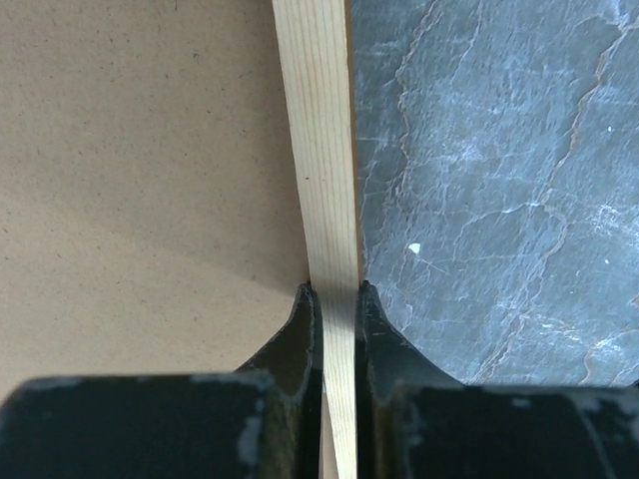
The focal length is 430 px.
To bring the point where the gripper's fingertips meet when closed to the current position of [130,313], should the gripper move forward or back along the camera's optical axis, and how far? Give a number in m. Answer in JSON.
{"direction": "forward", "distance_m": 0.024}

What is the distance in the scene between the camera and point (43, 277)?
0.541ft

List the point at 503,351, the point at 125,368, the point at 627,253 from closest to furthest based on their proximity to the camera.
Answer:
1. the point at 627,253
2. the point at 503,351
3. the point at 125,368

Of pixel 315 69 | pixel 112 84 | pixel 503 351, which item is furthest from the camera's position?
pixel 503 351

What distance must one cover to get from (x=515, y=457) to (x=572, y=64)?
111 mm

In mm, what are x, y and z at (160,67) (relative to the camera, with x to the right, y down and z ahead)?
(-41, -45, 115)

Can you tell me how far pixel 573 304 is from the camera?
0.511ft

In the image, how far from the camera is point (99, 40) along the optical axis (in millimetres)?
112

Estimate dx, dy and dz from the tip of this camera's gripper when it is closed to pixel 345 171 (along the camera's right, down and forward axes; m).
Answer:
(-0.001, -0.037, -0.037)

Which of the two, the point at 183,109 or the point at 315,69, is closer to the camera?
the point at 315,69

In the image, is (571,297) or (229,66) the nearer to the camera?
(229,66)

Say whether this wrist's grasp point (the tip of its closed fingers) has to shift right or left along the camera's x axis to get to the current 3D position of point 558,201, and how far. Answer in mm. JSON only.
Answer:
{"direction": "right", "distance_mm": 67}

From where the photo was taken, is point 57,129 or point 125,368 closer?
point 57,129

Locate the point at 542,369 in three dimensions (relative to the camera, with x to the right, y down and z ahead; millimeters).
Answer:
(97, 56, 180)

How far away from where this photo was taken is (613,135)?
116mm

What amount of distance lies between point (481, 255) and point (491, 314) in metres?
0.030

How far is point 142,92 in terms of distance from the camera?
119 millimetres

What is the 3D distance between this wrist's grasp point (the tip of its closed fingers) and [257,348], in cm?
5.3

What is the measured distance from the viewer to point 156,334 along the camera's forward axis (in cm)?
18.0

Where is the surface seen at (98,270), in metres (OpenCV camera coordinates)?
(-0.079, 0.011, 0.161)

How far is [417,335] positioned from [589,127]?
9.8cm

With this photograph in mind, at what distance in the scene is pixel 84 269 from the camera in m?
0.161

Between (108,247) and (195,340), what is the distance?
52 mm

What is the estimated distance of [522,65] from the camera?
108 millimetres

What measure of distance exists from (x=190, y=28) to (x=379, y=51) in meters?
0.047

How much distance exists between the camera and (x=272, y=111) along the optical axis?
119 mm

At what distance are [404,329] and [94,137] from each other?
0.127 metres
